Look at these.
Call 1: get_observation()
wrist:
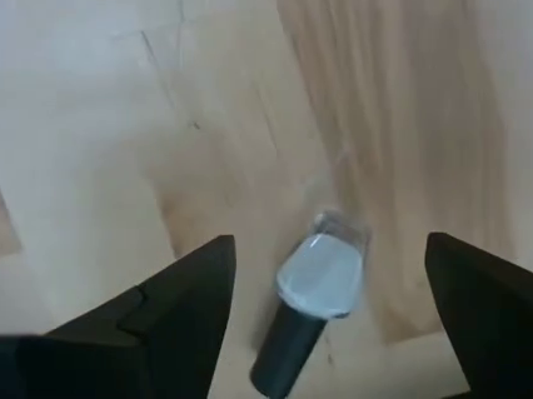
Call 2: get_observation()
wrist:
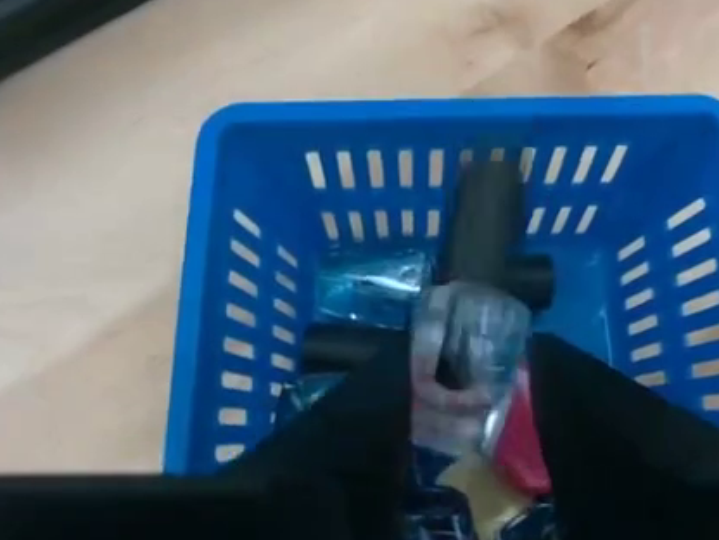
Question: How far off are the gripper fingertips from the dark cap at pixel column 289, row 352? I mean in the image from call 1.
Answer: Approximately 4.9 cm.

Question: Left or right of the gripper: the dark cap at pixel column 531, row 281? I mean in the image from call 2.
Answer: Right.

